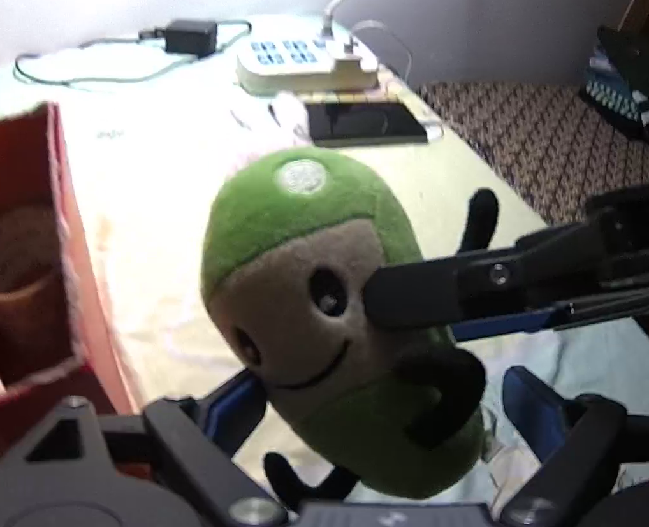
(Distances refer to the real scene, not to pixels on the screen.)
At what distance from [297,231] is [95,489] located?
0.262 feet

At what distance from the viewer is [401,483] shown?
0.136 m

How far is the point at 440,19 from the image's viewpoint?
81.5 centimetres

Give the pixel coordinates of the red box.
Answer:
(81,280)

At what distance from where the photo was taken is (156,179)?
40.0cm

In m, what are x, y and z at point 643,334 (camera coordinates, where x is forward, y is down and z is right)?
(0.358, 0.068, 0.288)

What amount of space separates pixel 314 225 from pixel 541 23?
1.085 m

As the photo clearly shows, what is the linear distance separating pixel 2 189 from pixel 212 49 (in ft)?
1.282

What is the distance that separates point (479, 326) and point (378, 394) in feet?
0.196

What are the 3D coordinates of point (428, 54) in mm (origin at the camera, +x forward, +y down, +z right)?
(871, -422, 199)

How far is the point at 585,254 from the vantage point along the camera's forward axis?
8.6cm

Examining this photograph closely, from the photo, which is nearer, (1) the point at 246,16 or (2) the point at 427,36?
(1) the point at 246,16

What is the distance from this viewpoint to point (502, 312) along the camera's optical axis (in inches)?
4.46

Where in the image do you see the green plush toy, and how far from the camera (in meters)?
[343, 318], 0.127 meters

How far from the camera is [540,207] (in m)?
0.672

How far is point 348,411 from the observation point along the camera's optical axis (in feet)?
0.426

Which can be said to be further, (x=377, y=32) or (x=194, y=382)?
(x=377, y=32)

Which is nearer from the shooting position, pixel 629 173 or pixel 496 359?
pixel 496 359

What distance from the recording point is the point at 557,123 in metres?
0.876
